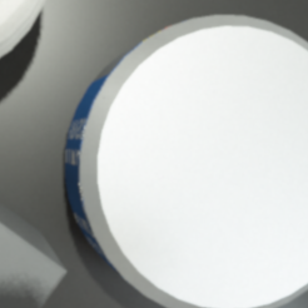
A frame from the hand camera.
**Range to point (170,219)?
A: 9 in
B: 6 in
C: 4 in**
B: 6 in

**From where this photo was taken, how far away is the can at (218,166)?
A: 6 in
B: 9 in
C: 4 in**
A: 6 in

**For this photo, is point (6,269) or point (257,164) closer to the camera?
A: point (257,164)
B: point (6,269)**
B: point (6,269)

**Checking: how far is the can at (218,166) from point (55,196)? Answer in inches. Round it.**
2 in

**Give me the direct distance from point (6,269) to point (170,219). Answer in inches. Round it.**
2 in

